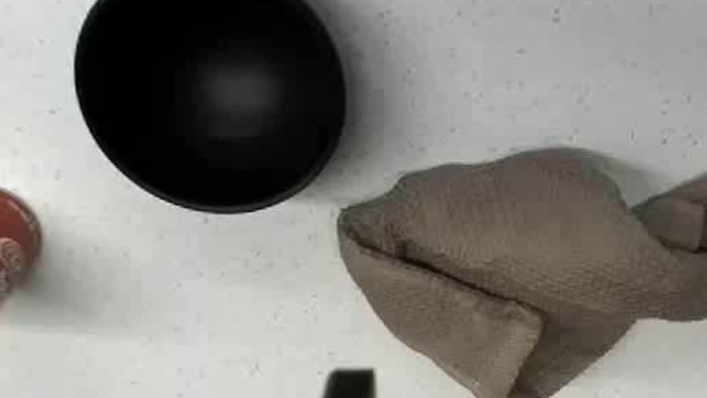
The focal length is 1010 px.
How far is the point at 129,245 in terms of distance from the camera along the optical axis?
585mm

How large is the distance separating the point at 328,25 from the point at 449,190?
0.333 ft

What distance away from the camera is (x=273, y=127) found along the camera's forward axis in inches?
20.63

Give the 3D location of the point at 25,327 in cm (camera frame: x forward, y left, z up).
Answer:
(61.9, 19.3, -7.7)

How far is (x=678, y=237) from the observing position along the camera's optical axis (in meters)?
0.521

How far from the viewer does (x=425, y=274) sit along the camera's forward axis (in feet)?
1.714

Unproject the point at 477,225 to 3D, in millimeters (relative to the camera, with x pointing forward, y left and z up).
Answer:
(509, -64, -13)

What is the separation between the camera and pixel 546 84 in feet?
1.701

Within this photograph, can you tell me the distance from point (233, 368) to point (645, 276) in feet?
0.857

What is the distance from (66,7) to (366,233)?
184mm

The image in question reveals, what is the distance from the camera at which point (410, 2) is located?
1.663 ft

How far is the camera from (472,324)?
0.525 meters

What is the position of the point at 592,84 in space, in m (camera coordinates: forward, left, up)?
(0.516, -0.123, 0.058)

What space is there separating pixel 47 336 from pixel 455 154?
0.892ft

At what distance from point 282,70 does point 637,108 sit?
0.182 meters

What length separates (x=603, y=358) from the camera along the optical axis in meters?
0.591

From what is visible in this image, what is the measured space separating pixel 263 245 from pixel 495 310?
140 mm

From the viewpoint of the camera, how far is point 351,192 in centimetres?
55.6
